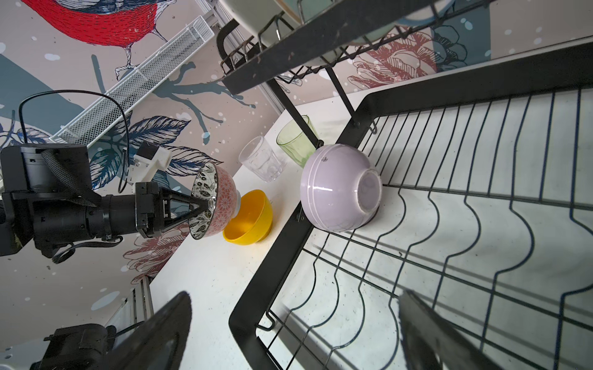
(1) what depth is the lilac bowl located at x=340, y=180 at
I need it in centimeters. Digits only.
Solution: 23.5
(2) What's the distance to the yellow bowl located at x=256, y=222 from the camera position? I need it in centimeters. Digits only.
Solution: 37.6
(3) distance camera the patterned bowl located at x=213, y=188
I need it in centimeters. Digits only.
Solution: 35.6
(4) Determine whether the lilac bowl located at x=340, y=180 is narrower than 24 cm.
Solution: Yes
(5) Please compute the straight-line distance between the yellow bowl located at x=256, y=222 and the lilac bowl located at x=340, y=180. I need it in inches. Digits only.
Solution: 7.8
